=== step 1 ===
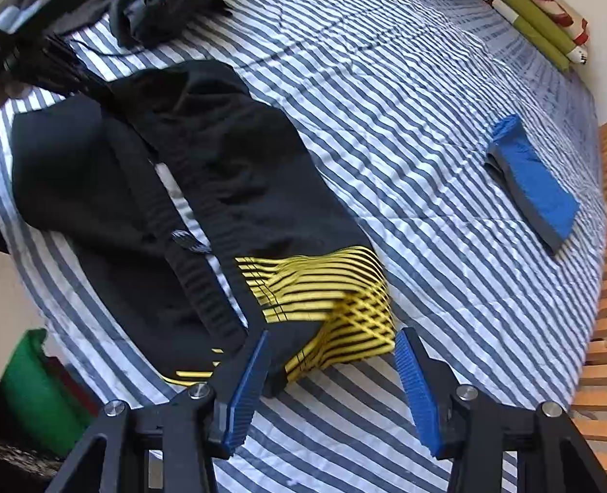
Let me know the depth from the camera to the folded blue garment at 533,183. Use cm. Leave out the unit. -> 35.9
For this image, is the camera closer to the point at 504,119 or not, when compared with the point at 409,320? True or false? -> false
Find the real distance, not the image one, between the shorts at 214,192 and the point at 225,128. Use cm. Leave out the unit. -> 6.7
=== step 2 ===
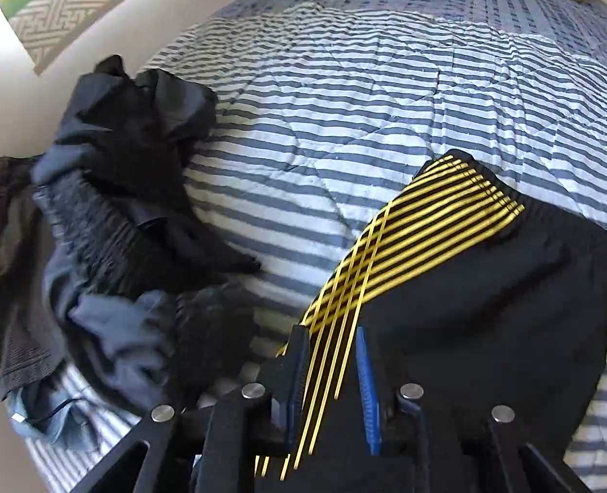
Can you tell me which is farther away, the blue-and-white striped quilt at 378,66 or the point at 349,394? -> blue-and-white striped quilt at 378,66
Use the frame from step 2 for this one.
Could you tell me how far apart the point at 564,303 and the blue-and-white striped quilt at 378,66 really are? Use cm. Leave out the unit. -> 31.3
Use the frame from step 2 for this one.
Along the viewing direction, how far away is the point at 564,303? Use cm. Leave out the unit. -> 13.9
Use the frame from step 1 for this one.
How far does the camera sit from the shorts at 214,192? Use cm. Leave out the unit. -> 23.9
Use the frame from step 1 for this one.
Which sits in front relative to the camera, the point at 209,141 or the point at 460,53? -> point at 209,141
